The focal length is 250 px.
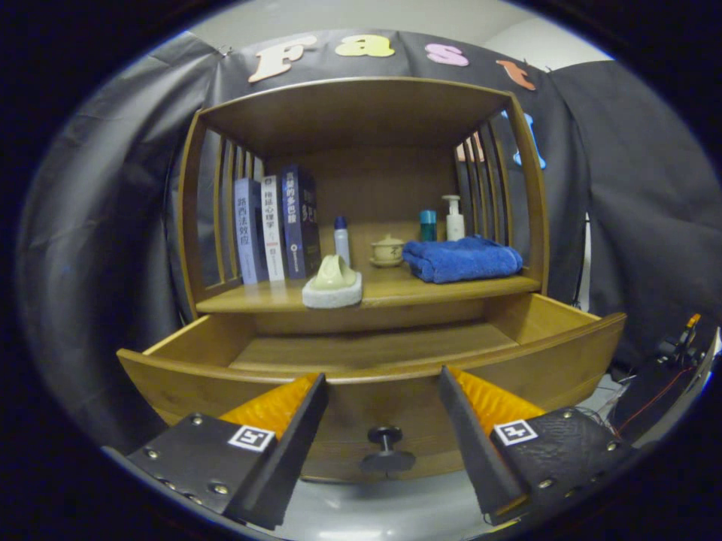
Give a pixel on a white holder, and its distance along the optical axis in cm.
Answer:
[332,282], 29.1 cm

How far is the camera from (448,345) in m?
0.382

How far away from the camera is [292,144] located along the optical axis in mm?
531

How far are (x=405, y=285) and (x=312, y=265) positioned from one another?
0.267m

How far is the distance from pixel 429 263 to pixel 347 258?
0.793ft

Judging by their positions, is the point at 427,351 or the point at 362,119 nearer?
the point at 427,351

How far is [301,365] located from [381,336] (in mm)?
164

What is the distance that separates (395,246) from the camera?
1.763 ft

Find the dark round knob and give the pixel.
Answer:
[385,448]

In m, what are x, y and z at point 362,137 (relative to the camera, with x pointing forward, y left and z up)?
(0.531, 0.003, 0.383)

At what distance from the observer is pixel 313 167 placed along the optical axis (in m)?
0.621

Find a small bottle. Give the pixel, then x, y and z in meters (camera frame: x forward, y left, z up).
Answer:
[342, 239], at (0.551, 0.042, 0.081)

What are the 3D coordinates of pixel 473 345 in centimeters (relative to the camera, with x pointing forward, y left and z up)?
(36.7, -18.8, -14.5)

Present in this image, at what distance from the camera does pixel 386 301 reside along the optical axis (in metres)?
0.306

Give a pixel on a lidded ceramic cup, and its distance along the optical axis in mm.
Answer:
(386,250), 539 mm

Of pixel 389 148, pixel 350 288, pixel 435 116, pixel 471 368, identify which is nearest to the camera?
pixel 471 368

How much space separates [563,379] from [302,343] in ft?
1.372

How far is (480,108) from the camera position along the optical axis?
0.345 m

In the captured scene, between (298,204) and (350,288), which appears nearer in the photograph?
(350,288)

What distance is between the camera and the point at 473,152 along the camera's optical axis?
476 mm

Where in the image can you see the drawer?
[196,379]

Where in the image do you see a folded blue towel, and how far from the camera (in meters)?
(461, 260), 0.346 meters

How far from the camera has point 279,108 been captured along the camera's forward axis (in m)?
0.341
